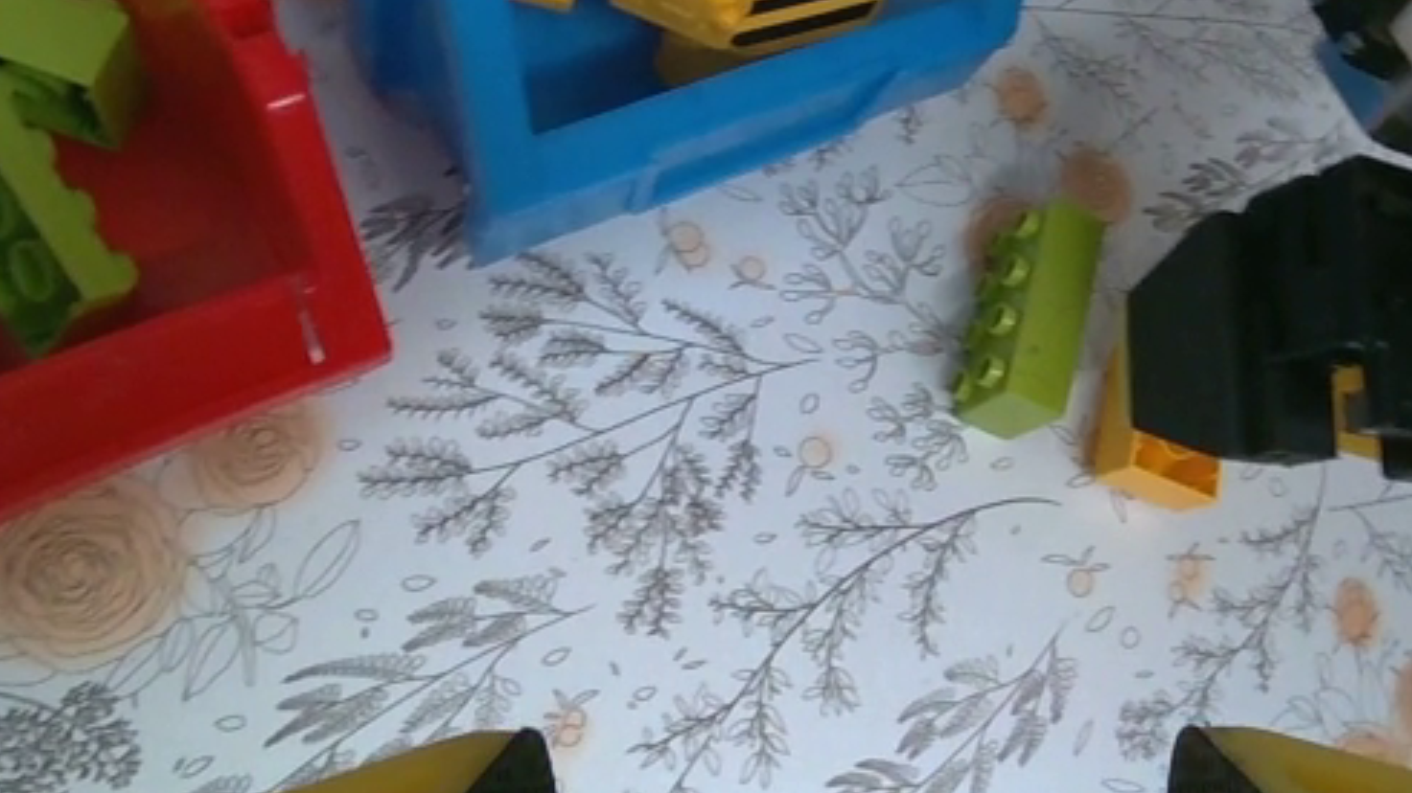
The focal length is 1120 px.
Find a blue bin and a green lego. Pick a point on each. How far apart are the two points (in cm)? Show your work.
Blue bin: pixel (746, 110), depth ≈ 26.7 cm
Green lego: pixel (1028, 317), depth ≈ 31.0 cm
Gap in the image plane ≈ 8.8 cm
Depth gap = 31.0 - 26.7 = 4.3 cm
Total distance = √(gap in the image plane² + depth gap²) = √(8.8² + 4.3²) = 9.8 cm
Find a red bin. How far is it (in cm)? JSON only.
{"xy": [173, 403], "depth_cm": 22.5}
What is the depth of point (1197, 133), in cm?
39.5
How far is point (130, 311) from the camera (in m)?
0.252
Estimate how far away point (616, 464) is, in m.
0.289
